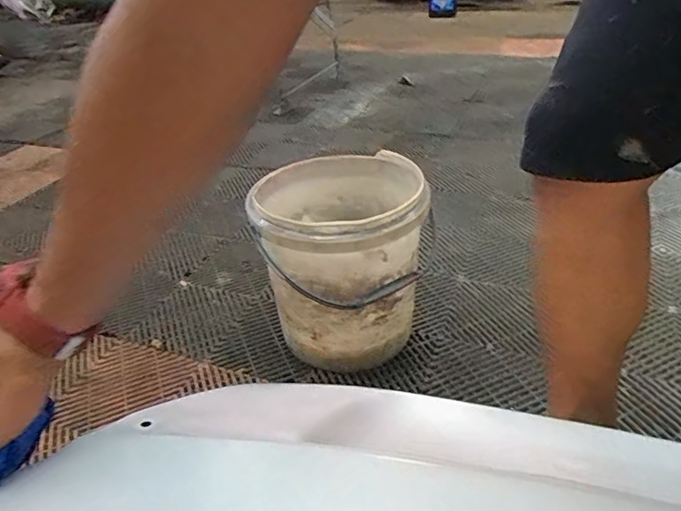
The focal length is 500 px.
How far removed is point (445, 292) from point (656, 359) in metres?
0.40

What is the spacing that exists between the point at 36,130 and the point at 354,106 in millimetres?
1344

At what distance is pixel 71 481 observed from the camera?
1.126 feet

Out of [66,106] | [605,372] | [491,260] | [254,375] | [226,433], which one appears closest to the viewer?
[226,433]

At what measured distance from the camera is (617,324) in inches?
22.00

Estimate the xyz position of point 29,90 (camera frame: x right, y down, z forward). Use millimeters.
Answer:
(-1406, -747, 2283)

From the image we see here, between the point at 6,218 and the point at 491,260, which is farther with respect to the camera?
the point at 6,218

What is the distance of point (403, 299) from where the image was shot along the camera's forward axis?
34.42 inches

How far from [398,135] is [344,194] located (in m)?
1.03

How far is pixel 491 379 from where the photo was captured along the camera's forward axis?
0.88m

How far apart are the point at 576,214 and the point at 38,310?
475 mm

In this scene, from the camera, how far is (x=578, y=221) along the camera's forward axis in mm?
501

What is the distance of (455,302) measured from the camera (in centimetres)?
104.9

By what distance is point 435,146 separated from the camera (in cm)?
174.2

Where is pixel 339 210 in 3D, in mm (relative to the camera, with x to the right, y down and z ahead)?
(-2, -91, 1013)

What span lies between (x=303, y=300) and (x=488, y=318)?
16.07 inches

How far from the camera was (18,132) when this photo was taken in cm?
208.2

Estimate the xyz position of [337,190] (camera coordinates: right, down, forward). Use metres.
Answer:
(-0.005, -0.126, 0.984)

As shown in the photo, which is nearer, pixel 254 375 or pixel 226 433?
pixel 226 433

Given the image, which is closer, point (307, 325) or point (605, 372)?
point (605, 372)

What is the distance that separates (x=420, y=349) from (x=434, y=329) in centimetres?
6.2

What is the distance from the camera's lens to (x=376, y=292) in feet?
2.61

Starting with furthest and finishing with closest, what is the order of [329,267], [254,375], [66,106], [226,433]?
[66,106] → [254,375] → [329,267] → [226,433]
